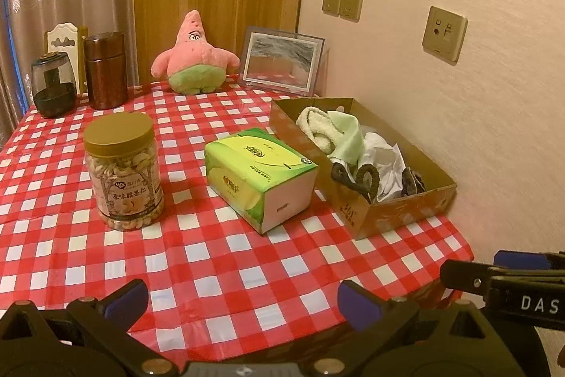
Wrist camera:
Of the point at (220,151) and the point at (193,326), the point at (220,151) is higher.
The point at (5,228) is 0.000 m above the tabletop.
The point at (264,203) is 0.057 m above the tabletop.
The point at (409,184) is 0.058 m above the tabletop.
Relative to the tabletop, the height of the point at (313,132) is 0.069 m.
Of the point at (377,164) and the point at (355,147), the point at (355,147) is higher.
